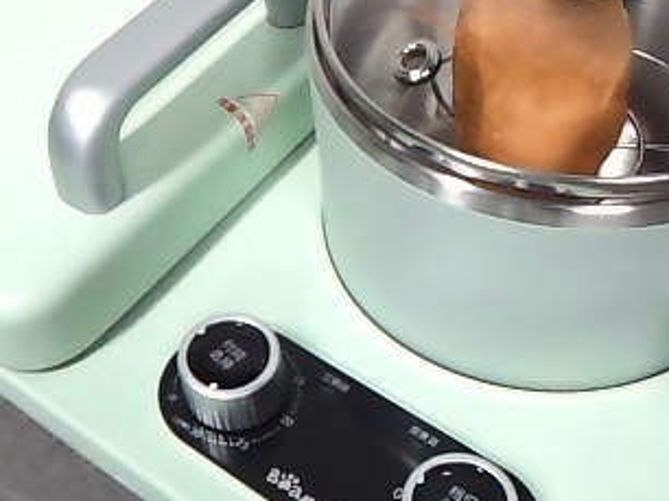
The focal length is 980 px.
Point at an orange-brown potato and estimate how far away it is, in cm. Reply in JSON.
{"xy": [541, 53], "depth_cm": 28.5}
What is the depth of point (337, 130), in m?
0.29
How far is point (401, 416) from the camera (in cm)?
31.4
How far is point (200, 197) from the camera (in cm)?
34.6
